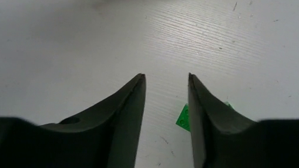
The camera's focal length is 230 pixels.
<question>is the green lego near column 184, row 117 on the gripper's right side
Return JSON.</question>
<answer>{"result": true}</answer>
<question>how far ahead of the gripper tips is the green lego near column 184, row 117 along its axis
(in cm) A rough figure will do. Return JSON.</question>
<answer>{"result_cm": 5}</answer>
